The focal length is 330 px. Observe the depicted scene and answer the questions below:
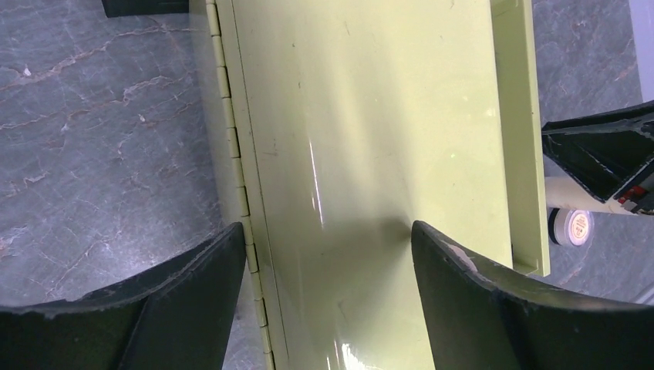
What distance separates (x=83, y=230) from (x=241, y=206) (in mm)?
201

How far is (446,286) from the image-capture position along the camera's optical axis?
0.330 feet

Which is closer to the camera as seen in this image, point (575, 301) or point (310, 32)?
point (575, 301)

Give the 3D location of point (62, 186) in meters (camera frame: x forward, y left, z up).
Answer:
(0.256, 0.210, 0.000)

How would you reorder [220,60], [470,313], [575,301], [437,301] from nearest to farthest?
[575,301], [470,313], [437,301], [220,60]

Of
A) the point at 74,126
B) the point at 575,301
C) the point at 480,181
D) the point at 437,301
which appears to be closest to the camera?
the point at 575,301

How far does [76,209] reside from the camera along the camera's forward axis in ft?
0.85

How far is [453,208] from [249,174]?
9.9 centimetres

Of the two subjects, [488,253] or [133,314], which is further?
[488,253]

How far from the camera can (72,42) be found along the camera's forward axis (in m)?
0.25

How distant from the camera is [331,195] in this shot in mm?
134

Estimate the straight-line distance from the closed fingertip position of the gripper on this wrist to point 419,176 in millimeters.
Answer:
48

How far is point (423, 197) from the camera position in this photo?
0.509 ft

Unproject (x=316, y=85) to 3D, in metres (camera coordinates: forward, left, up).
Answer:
(0.130, 0.006, 0.039)

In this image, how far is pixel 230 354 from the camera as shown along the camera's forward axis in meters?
0.31

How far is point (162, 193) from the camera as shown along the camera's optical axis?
0.931 ft

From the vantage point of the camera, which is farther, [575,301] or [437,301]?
[437,301]

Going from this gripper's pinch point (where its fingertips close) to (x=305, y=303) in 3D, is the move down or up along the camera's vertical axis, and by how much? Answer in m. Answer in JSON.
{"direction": "down", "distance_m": 0.029}

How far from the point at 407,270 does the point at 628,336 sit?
10.9cm

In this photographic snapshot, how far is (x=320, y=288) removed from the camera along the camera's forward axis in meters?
0.13

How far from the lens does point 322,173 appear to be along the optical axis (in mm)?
132

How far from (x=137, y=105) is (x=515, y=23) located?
0.32 meters

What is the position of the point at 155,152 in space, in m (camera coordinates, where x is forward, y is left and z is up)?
(0.280, 0.149, 0.029)

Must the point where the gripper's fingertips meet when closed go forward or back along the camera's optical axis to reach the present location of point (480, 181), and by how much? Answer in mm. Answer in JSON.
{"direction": "forward", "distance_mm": 24}

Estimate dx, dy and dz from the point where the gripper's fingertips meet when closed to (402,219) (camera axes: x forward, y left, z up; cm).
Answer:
(0.0, -3.4, 0.4)

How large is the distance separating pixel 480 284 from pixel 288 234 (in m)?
0.07

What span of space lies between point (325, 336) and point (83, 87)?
266mm
